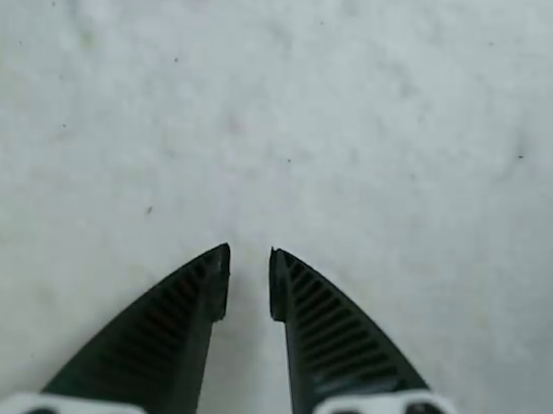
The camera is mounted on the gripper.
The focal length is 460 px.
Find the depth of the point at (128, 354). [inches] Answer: 4 inches
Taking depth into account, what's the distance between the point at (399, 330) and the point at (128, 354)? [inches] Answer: 3 inches
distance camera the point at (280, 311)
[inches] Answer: 5 inches
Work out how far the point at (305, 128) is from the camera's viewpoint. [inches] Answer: 5 inches
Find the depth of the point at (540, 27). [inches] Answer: 6 inches
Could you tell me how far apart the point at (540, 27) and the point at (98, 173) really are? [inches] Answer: 6 inches
